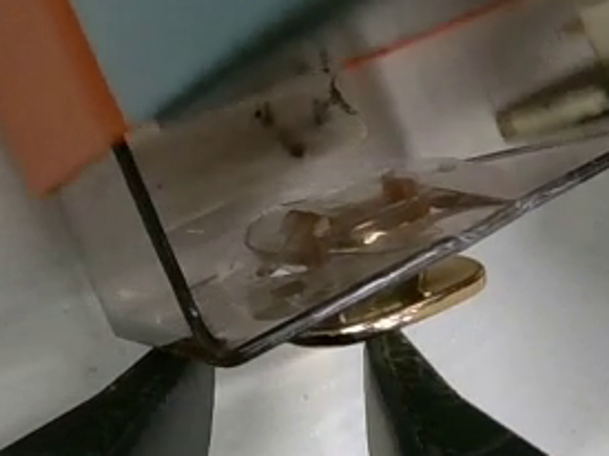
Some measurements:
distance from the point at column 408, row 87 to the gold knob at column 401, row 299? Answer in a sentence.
The point at column 408, row 87 and the gold knob at column 401, row 299 are 0.073m apart.
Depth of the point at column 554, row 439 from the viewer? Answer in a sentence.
The image puts the point at column 554, row 439 at a depth of 0.204m.
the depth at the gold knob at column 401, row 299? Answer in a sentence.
The camera is separated from the gold knob at column 401, row 299 by 0.136m.
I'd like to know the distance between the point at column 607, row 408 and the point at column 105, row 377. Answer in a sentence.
Between the point at column 607, row 408 and the point at column 105, row 377, the distance is 0.123m.
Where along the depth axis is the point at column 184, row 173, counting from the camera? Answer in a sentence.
The distance between the lens and the point at column 184, row 173 is 0.172m.
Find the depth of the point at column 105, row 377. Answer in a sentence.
The point at column 105, row 377 has a depth from the camera of 0.163m.
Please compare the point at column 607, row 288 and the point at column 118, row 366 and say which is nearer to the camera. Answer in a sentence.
Between the point at column 607, row 288 and the point at column 118, row 366, the lens is nearest to the point at column 118, row 366.
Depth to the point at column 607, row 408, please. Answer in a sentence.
In camera coordinates, the point at column 607, row 408 has a depth of 0.211m.
